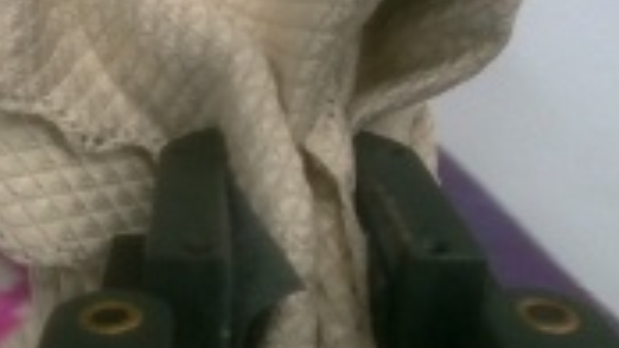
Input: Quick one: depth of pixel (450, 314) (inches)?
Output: 3.0 inches
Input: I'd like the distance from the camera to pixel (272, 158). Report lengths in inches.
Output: 3.3 inches
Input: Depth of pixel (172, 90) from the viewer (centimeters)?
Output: 8.9 centimeters
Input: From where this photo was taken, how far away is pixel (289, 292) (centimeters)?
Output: 7.9 centimeters
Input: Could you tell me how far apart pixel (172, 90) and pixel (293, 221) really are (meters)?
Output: 0.022 meters
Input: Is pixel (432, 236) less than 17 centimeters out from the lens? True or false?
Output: True
